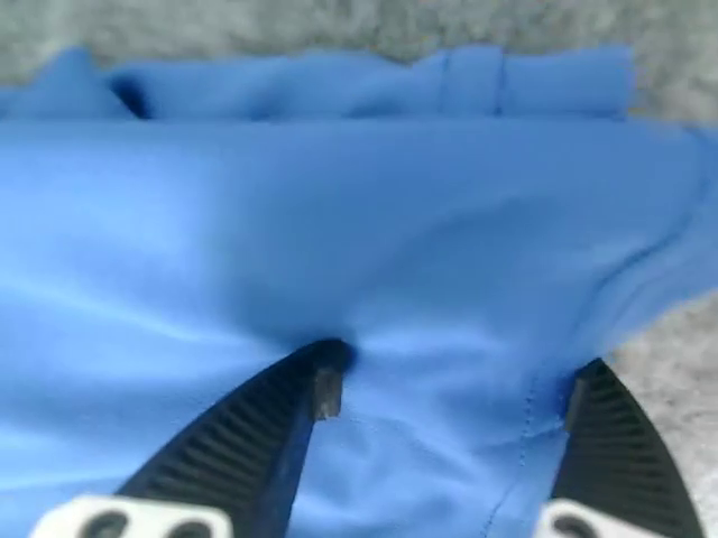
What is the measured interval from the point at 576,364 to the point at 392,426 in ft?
0.16

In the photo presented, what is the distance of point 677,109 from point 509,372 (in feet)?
0.21

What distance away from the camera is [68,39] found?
0.08 meters

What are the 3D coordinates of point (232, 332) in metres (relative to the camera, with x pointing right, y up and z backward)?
(-0.031, -0.014, -0.114)

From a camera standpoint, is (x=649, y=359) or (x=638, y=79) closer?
(x=638, y=79)

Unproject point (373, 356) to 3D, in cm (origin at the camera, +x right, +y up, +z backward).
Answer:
(0.1, -2.1, -11.9)

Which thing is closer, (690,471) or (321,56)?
(321,56)

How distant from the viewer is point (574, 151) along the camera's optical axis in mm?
88

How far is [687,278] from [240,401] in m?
0.09

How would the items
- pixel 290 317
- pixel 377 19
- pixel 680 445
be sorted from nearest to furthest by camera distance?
pixel 377 19, pixel 290 317, pixel 680 445

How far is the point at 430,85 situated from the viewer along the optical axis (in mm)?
83

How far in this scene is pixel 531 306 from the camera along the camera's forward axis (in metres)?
0.11

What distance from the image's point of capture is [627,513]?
0.08m

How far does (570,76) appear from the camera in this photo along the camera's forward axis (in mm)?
82

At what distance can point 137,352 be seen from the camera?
0.389 feet

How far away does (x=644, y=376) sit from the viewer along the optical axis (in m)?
0.13

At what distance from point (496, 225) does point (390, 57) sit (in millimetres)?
37

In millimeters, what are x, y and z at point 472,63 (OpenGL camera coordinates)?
(17, 33, -81)

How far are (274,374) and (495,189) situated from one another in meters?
0.06

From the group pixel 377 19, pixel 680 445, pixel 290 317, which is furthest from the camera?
pixel 680 445

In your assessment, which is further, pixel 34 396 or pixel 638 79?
pixel 34 396

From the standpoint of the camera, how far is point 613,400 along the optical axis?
102 millimetres

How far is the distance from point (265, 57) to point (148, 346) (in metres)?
0.07
